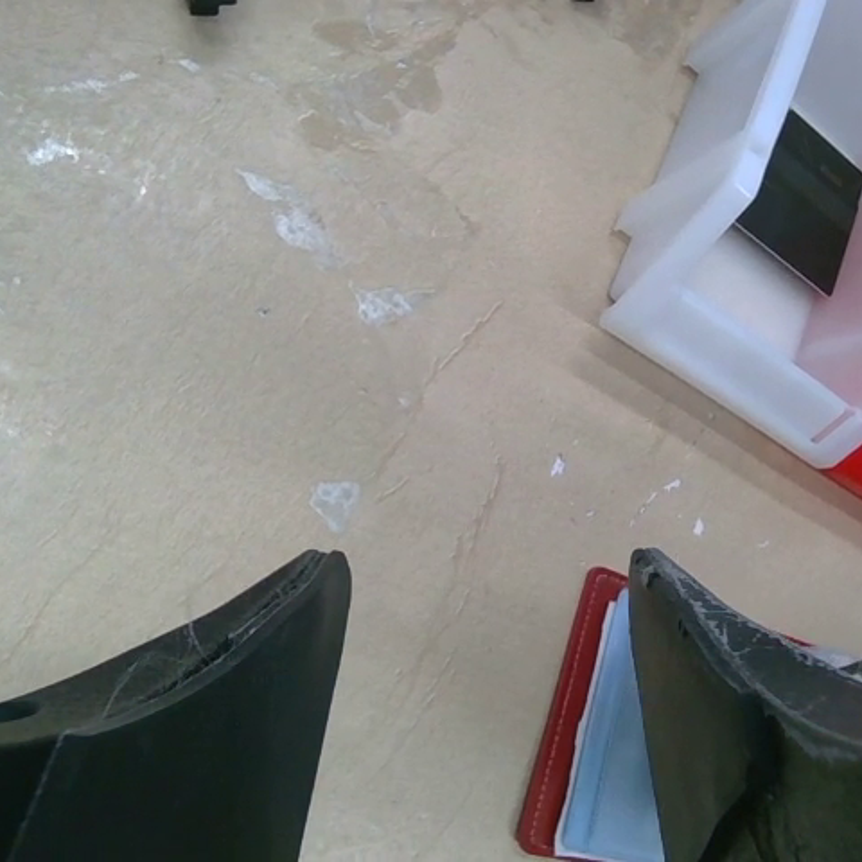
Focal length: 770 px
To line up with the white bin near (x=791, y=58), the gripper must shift right.
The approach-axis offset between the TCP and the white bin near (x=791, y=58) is 186 mm.
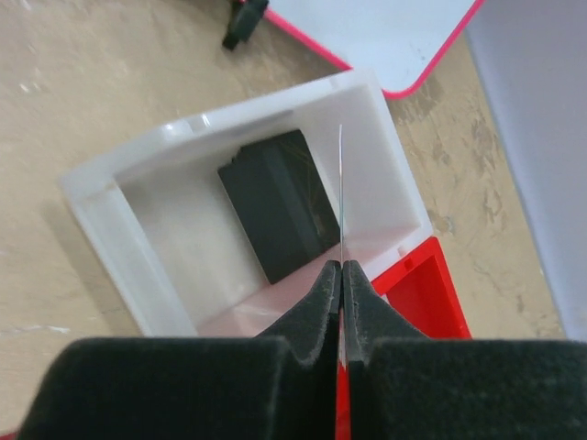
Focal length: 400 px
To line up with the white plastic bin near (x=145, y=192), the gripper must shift left.
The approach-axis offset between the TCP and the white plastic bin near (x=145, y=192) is 82 mm.
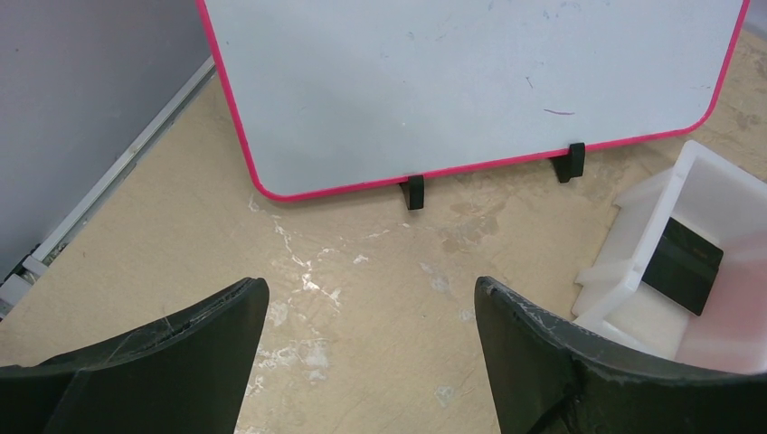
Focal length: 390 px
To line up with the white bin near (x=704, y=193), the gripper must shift right.
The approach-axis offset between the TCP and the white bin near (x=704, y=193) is 155 mm.
